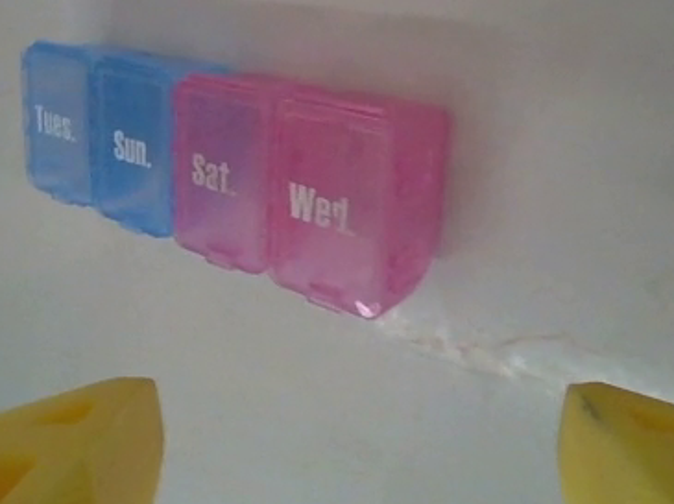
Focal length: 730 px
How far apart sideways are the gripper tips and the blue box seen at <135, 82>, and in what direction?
50 mm to the left
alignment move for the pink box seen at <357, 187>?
1 mm to the left, then 9 mm up
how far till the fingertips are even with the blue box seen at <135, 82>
82 mm
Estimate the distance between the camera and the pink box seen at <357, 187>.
130 mm
